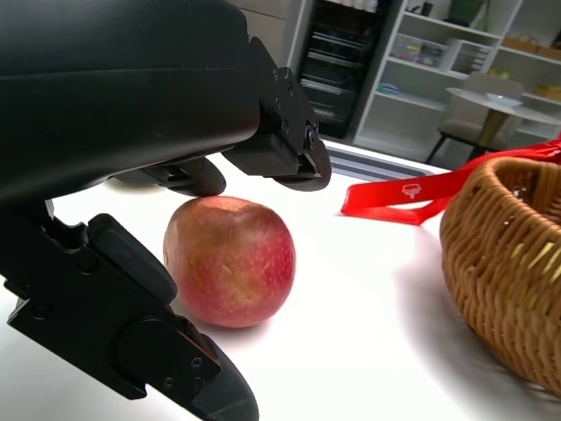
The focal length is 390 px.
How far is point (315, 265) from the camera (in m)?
0.27
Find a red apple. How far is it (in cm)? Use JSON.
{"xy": [227, 246], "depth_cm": 16.0}
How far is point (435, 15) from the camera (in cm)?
332.4
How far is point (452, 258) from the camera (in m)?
0.22
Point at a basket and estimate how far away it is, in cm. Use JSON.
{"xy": [502, 231], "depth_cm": 18.8}
